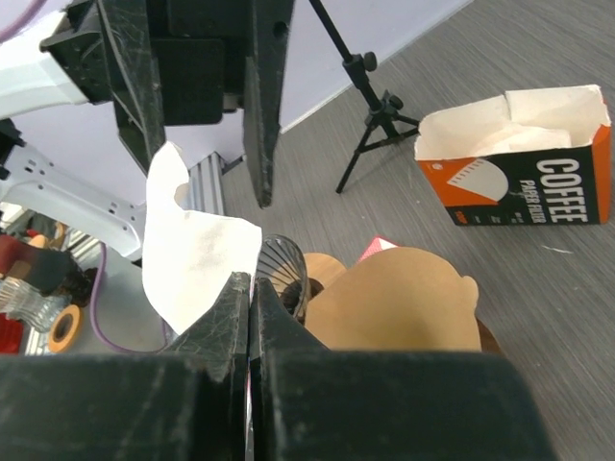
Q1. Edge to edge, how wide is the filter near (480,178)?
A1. 4.6 cm

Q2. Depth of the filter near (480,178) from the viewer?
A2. 37.9 cm

